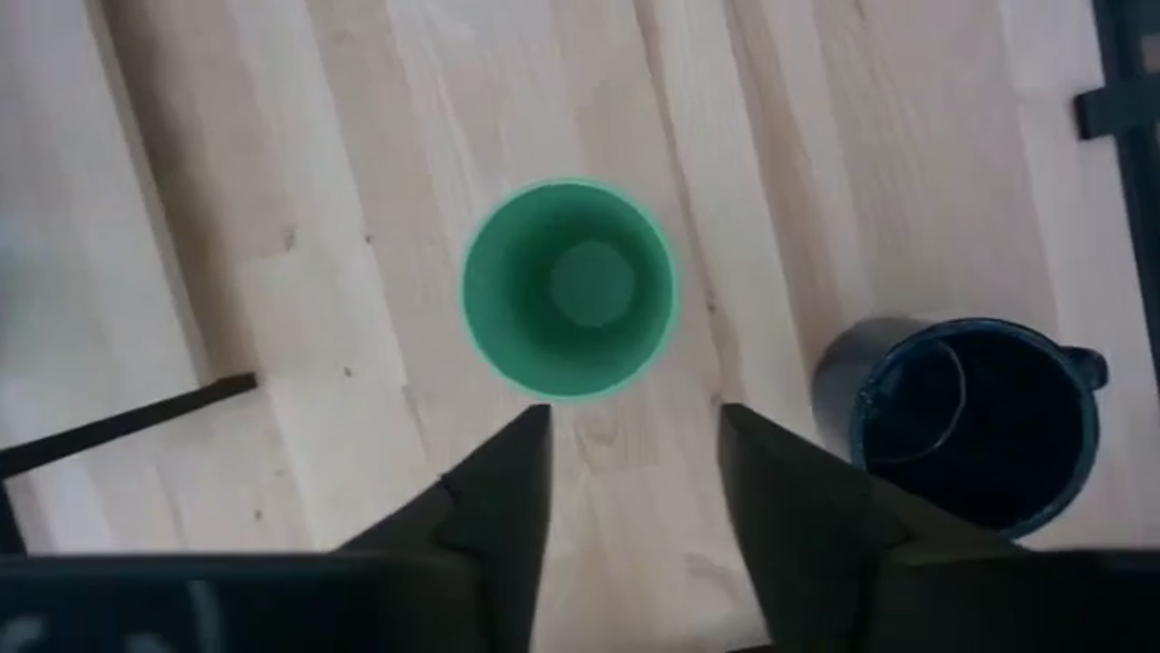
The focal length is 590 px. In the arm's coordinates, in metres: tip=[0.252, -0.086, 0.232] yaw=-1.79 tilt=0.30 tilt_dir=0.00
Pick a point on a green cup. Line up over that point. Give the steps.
Green cup: at (570, 269)
Going straight down, the gripper lands at: (632, 365)
Gap right in the picture ≈ -0.035 m
Gap up in the picture ≈ 0.044 m
Picture right, in the arm's axes = (cos(yaw), sin(yaw)) = (cos(-1.79), sin(-1.79)) = (-0.217, -0.976)
Picture up, in the arm's axes = (-sin(yaw), cos(yaw)) = (0.976, -0.217)
Move = gap right · picture right + gap up · picture up = -0.035 · (-0.217, -0.976) + 0.044 · (0.976, -0.217) = (0.051, 0.025) m
New position = tip + move = (0.252, -0.086) + (0.051, 0.025) = (0.303, -0.061) m
Distance to move = √(0.051² + 0.025²) = 0.057 m
Lined up before moving (within 0.02 m)? 0.057 ≥ 0.02, so no
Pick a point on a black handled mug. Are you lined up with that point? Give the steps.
Black handled mug: at (956, 399)
Going straight down, the gripper lands at: (632, 365)
Gap right in the picture ≈ 0.186 m
Gap up in the picture ≈ -0.031 m
Picture right, in the arm's axes = (cos(yaw), sin(yaw)) = (cos(-1.79), sin(-1.79)) = (-0.217, -0.976)
Picture up, in the arm's axes = (-sin(yaw), cos(yaw)) = (0.976, -0.217)
Move = gap right · picture right + gap up · picture up = 0.186 · (-0.217, -0.976) + (-0.031) · (0.976, -0.217) = (-0.071, -0.175) m
New position = tip + move = (0.252, -0.086) + (-0.071, -0.175) = (0.181, -0.261) m
Distance to move = √((-0.071)² + (-0.175)²) = 0.189 m
Lined up (within 0.02 m)? 0.189 ≥ 0.02, so no
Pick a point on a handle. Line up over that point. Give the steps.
Handle: at (1097, 363)
Going straight down, the gripper lands at: (632, 365)
Gap right in the picture ≈ 0.219 m
Gap up in the picture ≈ -0.004 m
Picture right, in the arm's axes = (cos(yaw), sin(yaw)) = (cos(-1.79), sin(-1.79)) = (-0.217, -0.976)
Picture up, in the arm's axes = (-sin(yaw), cos(yaw)) = (0.976, -0.217)
Move = gap right · picture right + gap up · picture up = 0.219 · (-0.217, -0.976) + (-0.004) · (0.976, -0.217) = (-0.051, -0.213) m
New position = tip + move = (0.252, -0.086) + (-0.051, -0.213) = (0.201, -0.299) m
Distance to move = √((-0.051)² + (-0.213)²) = 0.219 m
Lined up before moving (within 0.02 m)? 0.219 ≥ 0.02, so no
